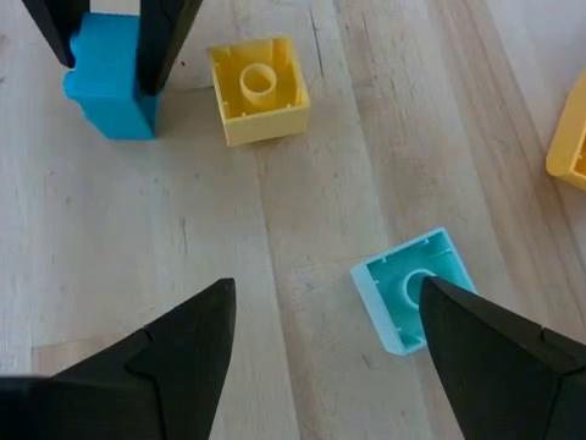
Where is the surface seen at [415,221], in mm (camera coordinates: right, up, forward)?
(49, -1, 156)

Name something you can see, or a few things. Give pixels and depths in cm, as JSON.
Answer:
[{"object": "pale teal block", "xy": [408, 291], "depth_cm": 12.8}]

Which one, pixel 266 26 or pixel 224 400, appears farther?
pixel 266 26

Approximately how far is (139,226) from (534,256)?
15.4 centimetres

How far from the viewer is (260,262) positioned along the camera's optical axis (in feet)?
0.486

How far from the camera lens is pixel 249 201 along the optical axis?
15.4cm

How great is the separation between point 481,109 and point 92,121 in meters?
0.158

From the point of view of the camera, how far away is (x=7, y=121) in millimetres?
155

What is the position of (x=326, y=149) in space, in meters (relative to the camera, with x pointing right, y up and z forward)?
(0.014, 0.029, 0.161)

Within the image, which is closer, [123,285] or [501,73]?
[123,285]

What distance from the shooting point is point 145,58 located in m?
0.130

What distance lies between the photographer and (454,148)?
16.5 cm

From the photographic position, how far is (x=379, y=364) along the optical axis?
14.2 centimetres

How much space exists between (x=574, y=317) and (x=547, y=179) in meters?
0.057

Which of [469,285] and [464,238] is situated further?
[464,238]

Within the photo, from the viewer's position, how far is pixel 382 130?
0.542 ft

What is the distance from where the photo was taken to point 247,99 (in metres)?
0.142

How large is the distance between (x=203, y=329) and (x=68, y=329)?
0.284 ft
